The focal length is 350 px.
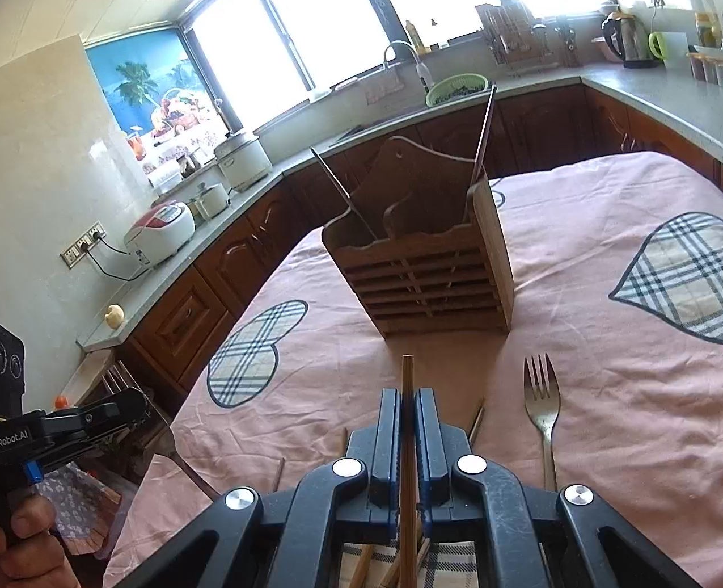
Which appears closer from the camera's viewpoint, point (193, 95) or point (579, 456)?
point (579, 456)

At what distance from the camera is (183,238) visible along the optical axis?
1.232 metres

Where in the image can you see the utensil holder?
[430,282]

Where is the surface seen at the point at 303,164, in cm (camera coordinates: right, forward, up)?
(-26.9, 148.0, 57.6)

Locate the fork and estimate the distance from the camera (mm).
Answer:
(542, 401), 217 mm

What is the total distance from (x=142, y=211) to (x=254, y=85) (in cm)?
109.7

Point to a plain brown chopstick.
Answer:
(409, 373)

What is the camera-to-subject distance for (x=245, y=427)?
1.122ft

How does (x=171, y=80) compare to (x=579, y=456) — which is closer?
(x=579, y=456)

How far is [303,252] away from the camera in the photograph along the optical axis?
0.654 m

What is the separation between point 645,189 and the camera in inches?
12.89

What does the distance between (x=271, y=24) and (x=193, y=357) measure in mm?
1909

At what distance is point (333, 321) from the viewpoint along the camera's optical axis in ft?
1.380

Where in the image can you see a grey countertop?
(708, 112)

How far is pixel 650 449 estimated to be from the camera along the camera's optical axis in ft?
0.468

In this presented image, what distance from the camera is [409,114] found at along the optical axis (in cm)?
129.7

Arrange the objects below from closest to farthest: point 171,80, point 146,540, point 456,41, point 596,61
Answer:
point 146,540 → point 596,61 → point 456,41 → point 171,80

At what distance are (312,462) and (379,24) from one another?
6.532 feet

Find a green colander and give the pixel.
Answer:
(456, 89)

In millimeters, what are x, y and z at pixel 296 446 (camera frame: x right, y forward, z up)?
(-62, 292, -137)

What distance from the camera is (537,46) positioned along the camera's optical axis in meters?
1.115

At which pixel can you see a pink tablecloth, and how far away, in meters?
[651, 429], 0.151 meters

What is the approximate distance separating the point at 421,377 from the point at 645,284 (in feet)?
0.737
